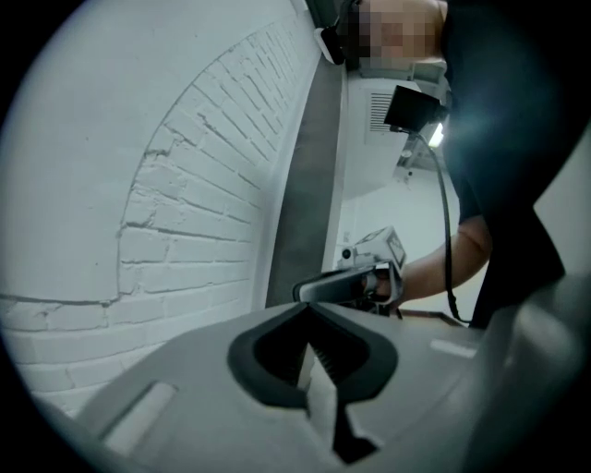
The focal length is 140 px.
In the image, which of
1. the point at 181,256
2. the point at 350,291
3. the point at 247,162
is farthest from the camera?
the point at 247,162

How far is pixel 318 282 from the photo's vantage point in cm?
13.6

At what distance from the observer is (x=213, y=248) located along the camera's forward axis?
0.314 m

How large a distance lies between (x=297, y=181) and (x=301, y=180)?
0.052ft

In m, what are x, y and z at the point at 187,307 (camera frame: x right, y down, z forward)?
(-0.243, 0.158, 0.241)

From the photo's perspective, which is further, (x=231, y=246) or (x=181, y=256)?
(x=231, y=246)

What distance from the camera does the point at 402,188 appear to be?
282.5cm

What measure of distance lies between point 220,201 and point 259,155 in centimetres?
22.0

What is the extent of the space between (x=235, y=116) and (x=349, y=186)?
10.115 ft

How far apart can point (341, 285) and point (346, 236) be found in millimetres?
2965

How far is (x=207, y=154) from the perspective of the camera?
0.262 meters

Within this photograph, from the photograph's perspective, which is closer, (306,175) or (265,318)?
(265,318)

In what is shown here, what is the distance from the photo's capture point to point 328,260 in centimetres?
49.4

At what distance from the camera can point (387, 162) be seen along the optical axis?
6.022 feet

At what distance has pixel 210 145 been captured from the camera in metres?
0.261

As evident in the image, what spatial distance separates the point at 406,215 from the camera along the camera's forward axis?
8.912ft

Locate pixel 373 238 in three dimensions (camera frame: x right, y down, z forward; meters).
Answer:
(0.108, 0.004, 0.185)

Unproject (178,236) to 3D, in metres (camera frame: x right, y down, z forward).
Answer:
(-0.241, 0.003, 0.232)

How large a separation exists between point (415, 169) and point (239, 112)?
169.16 inches

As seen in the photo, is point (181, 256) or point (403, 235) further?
point (403, 235)

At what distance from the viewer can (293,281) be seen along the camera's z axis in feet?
1.582

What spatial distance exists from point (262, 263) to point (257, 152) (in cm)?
38.6

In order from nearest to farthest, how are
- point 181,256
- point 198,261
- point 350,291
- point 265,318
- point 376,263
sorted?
point 265,318 < point 350,291 < point 376,263 < point 181,256 < point 198,261
